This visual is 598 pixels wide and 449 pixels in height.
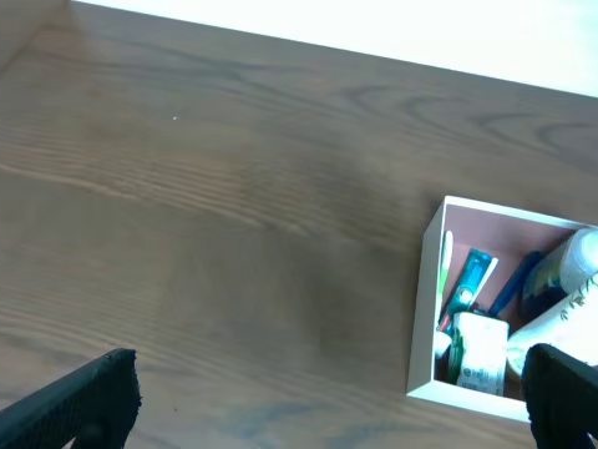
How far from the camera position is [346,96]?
0.610 m

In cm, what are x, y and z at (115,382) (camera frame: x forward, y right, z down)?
(9.1, -4.0, 3.5)

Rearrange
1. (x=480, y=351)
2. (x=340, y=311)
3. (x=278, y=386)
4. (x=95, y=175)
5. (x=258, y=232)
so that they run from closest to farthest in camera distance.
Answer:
(x=480, y=351), (x=278, y=386), (x=340, y=311), (x=258, y=232), (x=95, y=175)

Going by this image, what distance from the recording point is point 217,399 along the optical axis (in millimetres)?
409

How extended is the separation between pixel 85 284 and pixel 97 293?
0.063 feet

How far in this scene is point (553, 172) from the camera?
1.783 feet

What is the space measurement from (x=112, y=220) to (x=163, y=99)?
0.677 feet

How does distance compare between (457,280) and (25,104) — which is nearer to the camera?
(457,280)

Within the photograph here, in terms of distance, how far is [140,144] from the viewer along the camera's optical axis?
0.566 m

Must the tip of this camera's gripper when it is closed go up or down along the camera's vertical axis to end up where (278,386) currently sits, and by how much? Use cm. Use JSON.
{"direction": "down", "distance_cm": 13.1}

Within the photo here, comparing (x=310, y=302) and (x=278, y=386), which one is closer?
(x=278, y=386)

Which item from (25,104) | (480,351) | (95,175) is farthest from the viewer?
(25,104)

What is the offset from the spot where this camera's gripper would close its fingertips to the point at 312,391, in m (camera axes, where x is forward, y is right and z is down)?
(0.316, 0.009, 0.136)

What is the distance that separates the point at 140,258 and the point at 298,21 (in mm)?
439

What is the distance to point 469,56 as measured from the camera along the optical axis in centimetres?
61.8

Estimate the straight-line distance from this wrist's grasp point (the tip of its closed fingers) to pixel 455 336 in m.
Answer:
0.356

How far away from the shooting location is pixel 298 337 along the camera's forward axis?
0.437m

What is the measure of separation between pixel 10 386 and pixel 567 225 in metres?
0.591

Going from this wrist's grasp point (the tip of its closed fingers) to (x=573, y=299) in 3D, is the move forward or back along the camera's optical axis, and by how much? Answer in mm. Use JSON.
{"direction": "forward", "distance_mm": 193}

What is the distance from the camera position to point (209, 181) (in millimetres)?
536

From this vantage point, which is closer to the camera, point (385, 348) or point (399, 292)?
point (385, 348)

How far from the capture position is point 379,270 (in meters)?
0.475

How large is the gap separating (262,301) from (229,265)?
0.194ft

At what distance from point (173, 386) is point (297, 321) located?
0.141 m

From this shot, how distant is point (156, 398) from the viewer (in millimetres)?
410

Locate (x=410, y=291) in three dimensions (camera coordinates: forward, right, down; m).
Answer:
(0.462, 0.130, 0.077)

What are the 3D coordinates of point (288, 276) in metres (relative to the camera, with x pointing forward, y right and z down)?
(0.471, -0.011, 0.060)
